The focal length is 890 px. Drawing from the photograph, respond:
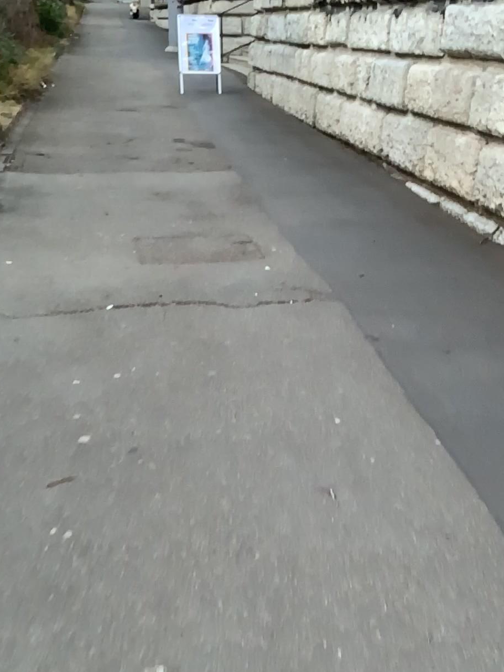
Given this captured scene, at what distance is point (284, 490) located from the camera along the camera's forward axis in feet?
9.03

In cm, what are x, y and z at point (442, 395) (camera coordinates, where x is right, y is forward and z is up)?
(73, 338, -23)

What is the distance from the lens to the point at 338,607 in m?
2.23

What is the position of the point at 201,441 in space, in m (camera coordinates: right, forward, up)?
(-0.17, 3.06, -0.36)

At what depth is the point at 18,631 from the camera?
2161mm

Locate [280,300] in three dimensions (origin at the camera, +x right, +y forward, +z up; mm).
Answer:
(138, 4317, 176)

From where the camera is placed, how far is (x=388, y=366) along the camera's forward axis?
3634mm

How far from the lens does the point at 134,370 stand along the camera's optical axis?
357 cm

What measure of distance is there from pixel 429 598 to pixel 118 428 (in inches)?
52.2

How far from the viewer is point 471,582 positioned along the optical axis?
2303 mm

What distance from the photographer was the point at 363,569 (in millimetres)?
2364

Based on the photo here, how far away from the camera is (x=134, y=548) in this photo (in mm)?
2471

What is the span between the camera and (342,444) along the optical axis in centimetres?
302
